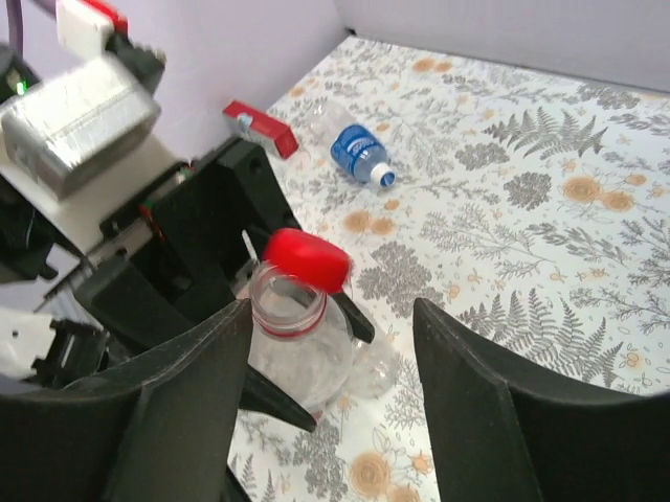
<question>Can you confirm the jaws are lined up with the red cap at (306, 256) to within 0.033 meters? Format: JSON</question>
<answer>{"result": true}</answer>
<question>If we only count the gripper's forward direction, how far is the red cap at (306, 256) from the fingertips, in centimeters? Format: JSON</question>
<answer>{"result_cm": 1.4}</answer>
